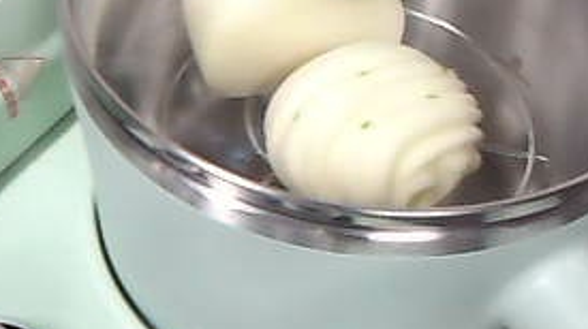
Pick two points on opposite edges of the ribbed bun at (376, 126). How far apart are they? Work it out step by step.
Real size ~ 5.6 cm
Opposite edges: (264, 126), (480, 126)
Size in pixels = 480 - 264 = 216 px
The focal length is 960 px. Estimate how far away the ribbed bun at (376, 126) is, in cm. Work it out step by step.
Distance from the camera = focal length * real size / size in pixels = 960 * 5.6 / 216 = 24.9 cm
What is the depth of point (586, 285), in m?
0.212
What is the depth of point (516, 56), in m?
0.290
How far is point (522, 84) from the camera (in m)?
0.288
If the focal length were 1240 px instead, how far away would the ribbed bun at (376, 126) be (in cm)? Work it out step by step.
Distance from the camera = focal length * real size / size in pixels = 1240 * 5.6 / 216 = 32.1 cm
